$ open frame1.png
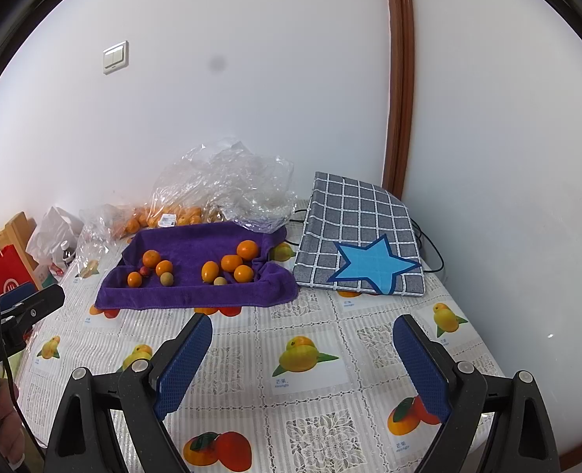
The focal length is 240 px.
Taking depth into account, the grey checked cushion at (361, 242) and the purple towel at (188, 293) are 33.7 cm apart.
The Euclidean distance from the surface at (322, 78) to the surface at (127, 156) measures 60.0 cm.
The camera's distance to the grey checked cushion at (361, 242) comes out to 47.1 cm.
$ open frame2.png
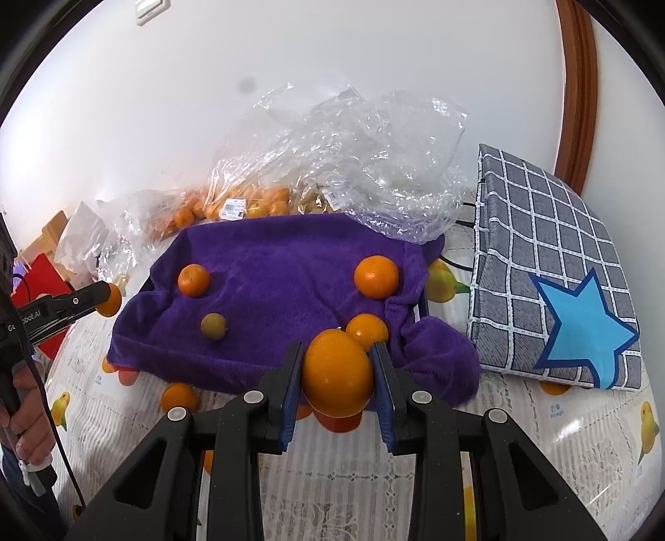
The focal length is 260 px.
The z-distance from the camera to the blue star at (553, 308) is 18.8 cm.
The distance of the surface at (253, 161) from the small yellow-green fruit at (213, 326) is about 29.4 cm.
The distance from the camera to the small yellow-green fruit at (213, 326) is 22.0 cm.
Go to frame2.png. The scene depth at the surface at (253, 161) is 38.1 cm.
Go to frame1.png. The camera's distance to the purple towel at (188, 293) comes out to 36.2 cm.
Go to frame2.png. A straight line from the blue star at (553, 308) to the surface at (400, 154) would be 24.6 cm long.
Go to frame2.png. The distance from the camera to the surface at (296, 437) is 16.9 cm.
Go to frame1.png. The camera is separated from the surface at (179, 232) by 52.4 cm.
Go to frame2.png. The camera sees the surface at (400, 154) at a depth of 27.8 cm.
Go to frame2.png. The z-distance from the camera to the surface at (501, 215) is 24.3 cm.
